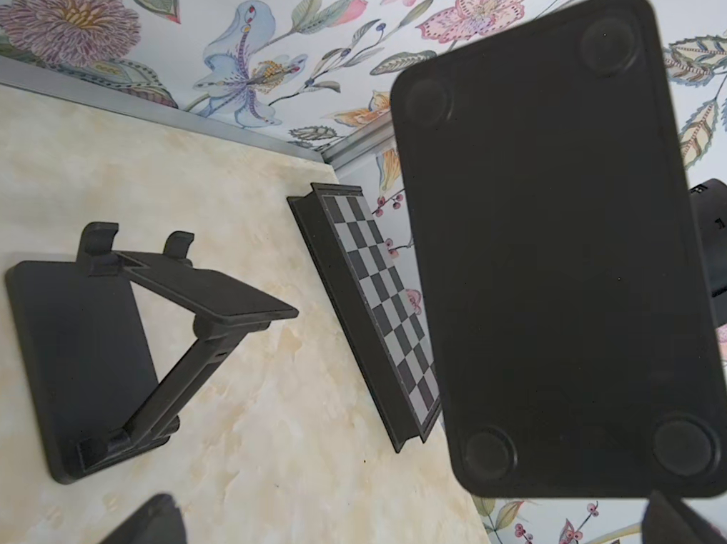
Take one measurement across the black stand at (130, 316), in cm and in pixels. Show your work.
Physical size ≈ 10.0 cm
Endpoints: (83, 232), (182, 406)
Size in the image = √((182 − 83)² + (406 − 232)²) = 200 px
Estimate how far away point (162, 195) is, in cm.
39.3
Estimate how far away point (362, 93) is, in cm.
66.1
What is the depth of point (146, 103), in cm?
44.4
